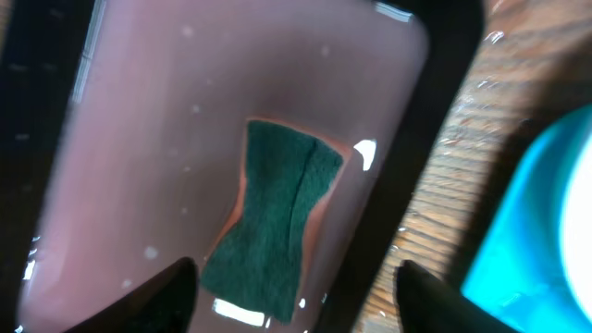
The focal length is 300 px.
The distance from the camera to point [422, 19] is 14.6 cm.
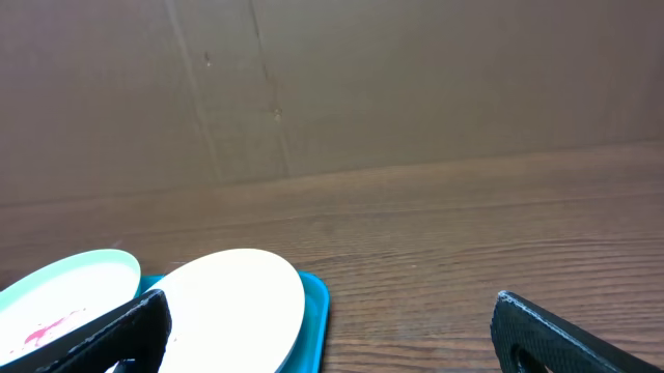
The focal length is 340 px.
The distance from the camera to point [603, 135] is 54.5 cm.
